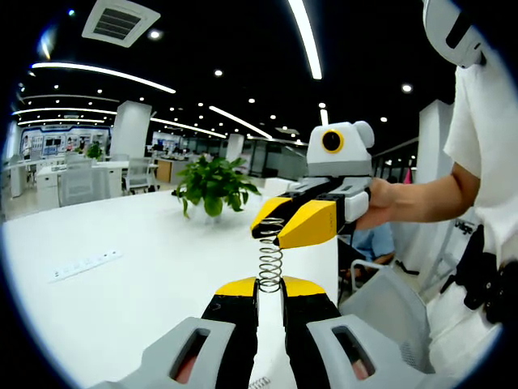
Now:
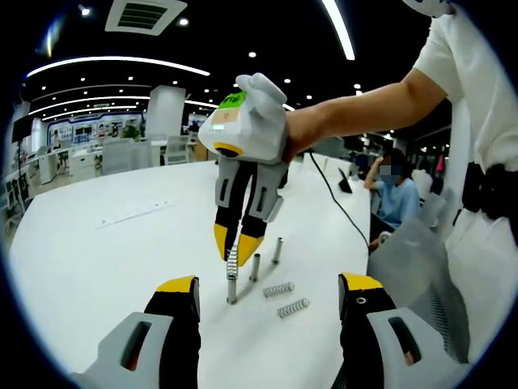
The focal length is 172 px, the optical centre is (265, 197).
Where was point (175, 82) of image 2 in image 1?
[142, 98]
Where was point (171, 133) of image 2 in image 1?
[134, 153]
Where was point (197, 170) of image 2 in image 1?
[154, 204]
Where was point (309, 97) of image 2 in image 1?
[273, 117]
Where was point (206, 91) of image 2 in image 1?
[172, 109]
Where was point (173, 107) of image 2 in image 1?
[139, 124]
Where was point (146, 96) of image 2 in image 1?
[113, 111]
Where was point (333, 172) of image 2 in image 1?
hidden
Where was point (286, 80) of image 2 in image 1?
[251, 100]
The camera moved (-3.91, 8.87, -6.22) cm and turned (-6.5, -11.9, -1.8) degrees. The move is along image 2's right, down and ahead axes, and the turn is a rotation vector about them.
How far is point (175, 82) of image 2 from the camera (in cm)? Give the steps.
Same point in image 1: (142, 98)
Lens distortion: too large to triangulate
Depth by eye ≈ 412.1 cm
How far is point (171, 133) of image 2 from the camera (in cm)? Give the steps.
Same point in image 1: (134, 153)
Lens distortion: too large to triangulate
Depth by eye ≈ 485.4 cm
